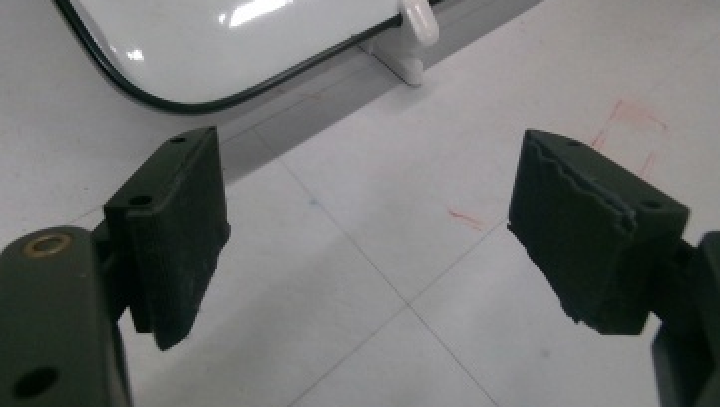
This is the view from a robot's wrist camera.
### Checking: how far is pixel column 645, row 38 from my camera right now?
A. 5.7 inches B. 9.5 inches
B

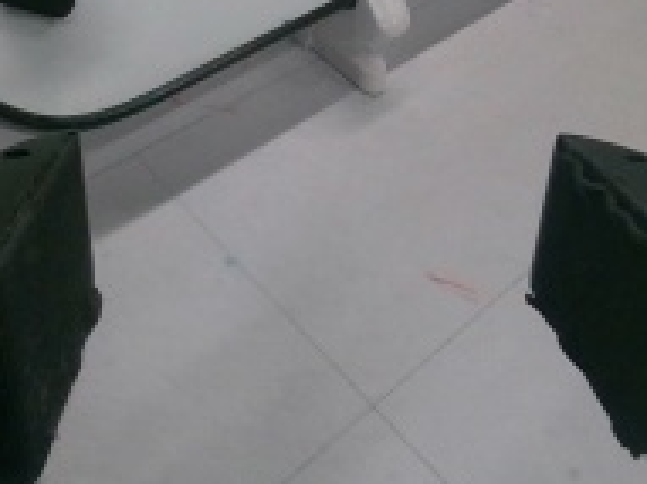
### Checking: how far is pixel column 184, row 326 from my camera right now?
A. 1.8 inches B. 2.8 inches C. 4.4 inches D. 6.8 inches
D

